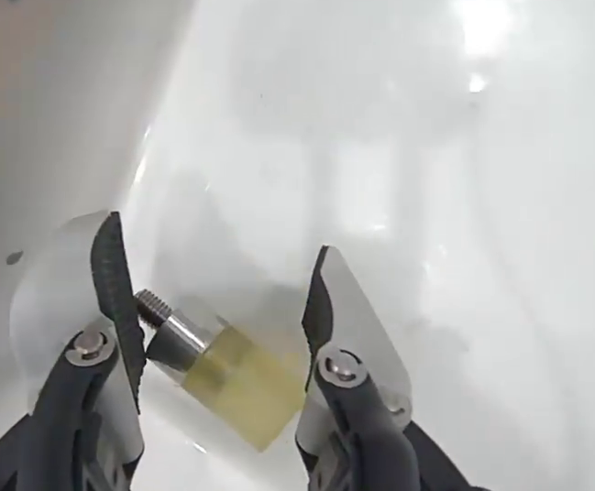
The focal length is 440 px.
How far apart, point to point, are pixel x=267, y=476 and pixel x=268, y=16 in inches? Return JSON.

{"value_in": 5.9}

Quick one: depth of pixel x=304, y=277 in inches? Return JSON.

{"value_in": 5.5}

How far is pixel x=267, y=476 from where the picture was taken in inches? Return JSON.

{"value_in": 6.0}

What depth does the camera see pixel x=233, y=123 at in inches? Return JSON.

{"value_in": 5.4}

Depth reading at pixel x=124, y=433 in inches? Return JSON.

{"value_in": 3.4}

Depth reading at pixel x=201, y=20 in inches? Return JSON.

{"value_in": 5.3}

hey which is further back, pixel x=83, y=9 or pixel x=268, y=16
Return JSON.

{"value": "pixel x=268, y=16"}

